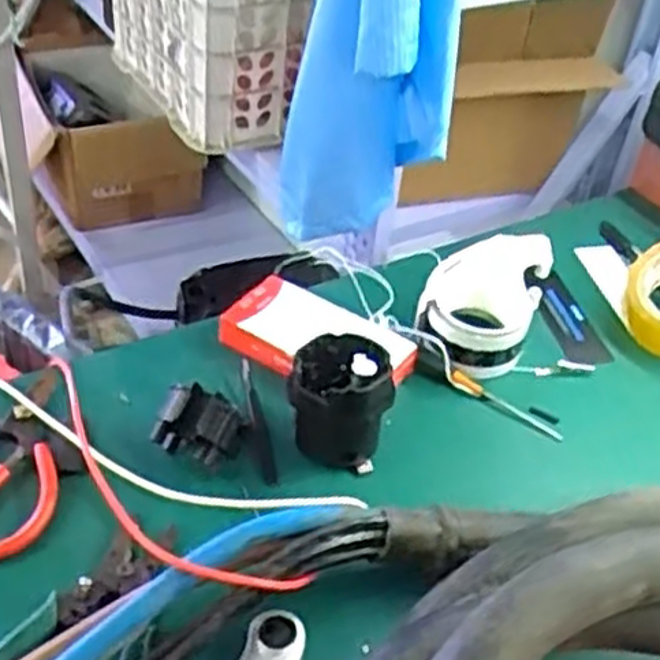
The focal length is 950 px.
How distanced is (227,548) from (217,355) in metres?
0.239

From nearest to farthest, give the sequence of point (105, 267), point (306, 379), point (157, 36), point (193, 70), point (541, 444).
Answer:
point (306, 379) → point (541, 444) → point (193, 70) → point (157, 36) → point (105, 267)

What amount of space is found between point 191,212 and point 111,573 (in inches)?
68.73

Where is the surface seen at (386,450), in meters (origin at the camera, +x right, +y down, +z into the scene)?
(0.043, 0.093, 0.732)

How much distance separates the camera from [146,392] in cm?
73.4

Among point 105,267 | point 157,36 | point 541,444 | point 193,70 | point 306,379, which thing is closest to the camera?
point 306,379

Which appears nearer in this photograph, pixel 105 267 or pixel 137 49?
pixel 137 49

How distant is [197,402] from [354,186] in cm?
36.3

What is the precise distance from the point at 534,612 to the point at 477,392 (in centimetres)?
31.6

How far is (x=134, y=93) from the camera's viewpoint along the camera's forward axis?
244.3cm

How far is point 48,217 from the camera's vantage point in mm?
2425

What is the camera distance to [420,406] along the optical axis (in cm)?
77.7

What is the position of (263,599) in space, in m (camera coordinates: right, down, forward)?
(-0.040, 0.160, 0.563)

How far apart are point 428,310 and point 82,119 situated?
5.199 feet

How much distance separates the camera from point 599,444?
77.5 centimetres

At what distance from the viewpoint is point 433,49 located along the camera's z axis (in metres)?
0.755

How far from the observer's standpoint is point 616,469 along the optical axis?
2.516ft

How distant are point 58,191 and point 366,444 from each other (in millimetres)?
1754

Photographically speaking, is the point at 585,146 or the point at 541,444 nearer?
the point at 541,444

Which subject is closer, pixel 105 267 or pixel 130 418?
pixel 130 418

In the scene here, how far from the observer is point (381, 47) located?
2.439 ft

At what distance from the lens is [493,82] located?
1.059 metres

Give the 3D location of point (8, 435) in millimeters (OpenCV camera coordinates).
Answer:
(-232, 76, 682)
